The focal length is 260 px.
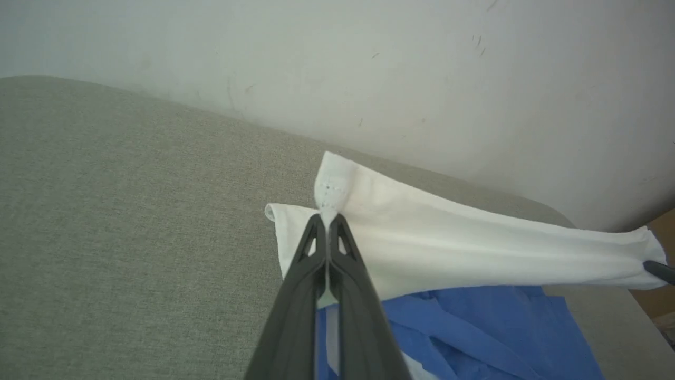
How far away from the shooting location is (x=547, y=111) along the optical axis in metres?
0.535

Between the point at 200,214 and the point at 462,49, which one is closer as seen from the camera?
the point at 200,214

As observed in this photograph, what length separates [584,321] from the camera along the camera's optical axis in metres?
0.290

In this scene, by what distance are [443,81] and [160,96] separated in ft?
1.747

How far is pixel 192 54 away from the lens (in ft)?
1.420

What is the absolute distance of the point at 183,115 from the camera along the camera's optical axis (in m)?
0.324

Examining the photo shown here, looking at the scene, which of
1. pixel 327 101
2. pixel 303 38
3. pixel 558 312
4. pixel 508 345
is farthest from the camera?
pixel 327 101

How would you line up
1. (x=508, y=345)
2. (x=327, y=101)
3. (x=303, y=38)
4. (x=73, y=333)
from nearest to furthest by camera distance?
(x=73, y=333) → (x=508, y=345) → (x=303, y=38) → (x=327, y=101)

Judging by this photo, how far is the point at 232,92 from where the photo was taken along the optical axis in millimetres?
483

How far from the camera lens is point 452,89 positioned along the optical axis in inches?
19.48

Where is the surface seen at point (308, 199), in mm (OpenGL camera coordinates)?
(-29, -17, -274)

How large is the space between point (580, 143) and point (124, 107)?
0.887m

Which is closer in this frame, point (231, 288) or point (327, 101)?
point (231, 288)

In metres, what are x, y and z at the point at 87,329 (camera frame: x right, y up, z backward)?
(-0.157, -0.092, -0.156)

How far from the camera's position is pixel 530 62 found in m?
0.462

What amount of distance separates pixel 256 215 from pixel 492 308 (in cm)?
23.3

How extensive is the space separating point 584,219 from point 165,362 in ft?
3.716

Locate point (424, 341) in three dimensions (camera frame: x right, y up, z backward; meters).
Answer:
(0.063, -0.112, -0.182)

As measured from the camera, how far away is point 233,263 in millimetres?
209

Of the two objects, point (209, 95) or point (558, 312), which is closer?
point (558, 312)

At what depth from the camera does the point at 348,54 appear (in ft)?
1.458

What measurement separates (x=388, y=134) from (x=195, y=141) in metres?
0.388

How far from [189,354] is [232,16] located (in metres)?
0.441
